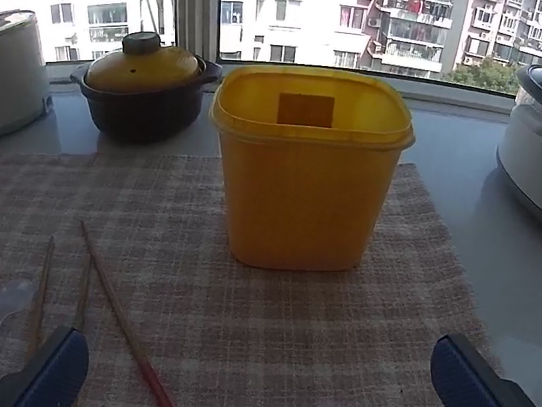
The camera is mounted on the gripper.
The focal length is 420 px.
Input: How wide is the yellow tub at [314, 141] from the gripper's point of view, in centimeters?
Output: Something like 12.0 cm.
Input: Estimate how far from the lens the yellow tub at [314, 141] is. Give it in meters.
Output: 0.252 m or so.
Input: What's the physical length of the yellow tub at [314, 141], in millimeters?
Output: Probably 171 mm.
